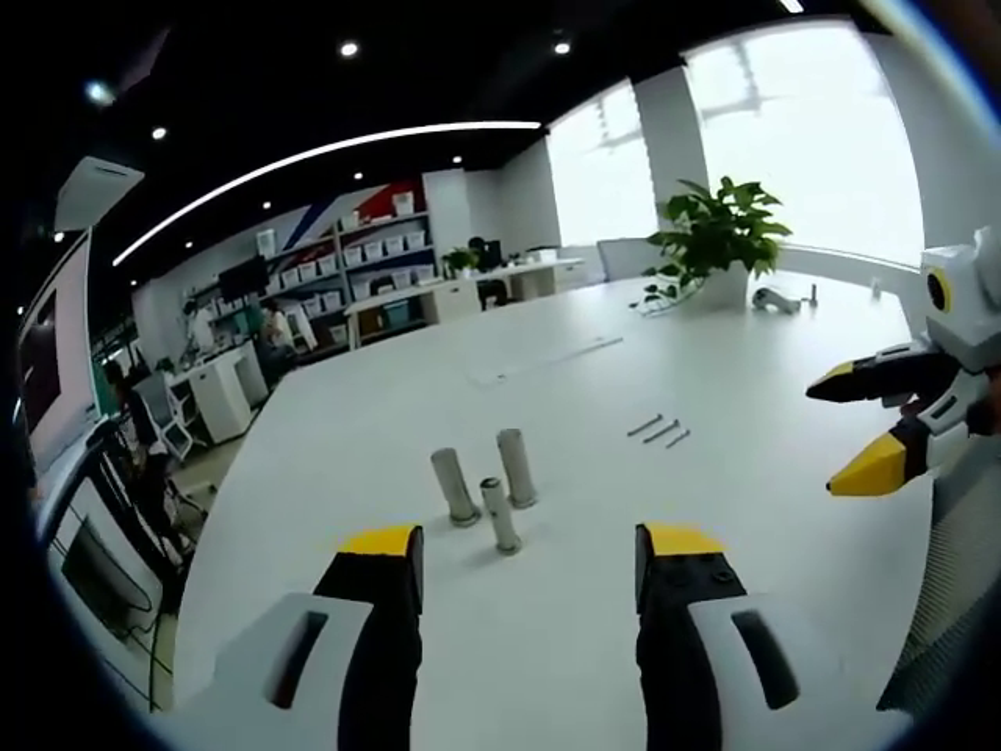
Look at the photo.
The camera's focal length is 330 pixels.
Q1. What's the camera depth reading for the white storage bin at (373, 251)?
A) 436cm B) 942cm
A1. A

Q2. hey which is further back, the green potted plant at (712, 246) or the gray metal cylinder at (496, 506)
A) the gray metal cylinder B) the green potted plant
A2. B

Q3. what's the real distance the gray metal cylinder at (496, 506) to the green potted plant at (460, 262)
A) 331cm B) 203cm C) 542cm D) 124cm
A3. A

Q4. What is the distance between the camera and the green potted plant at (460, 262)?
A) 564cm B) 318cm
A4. B

